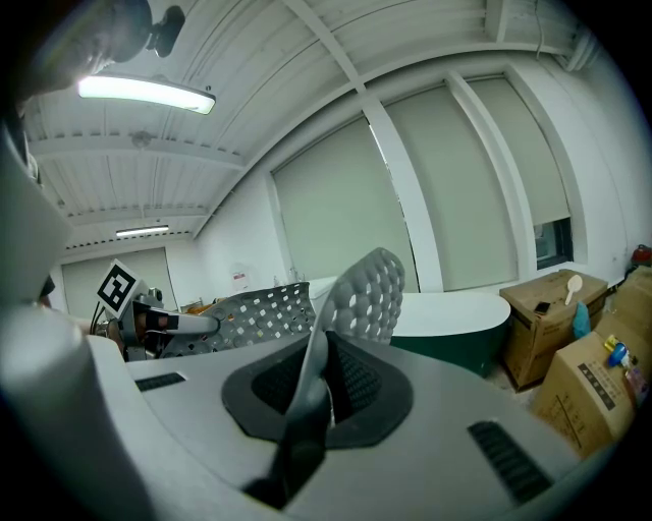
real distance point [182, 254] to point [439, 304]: 5.96 meters.
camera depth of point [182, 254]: 3.71 meters.
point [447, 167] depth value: 1.07 meters.
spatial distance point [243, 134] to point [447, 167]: 2.34 meters.
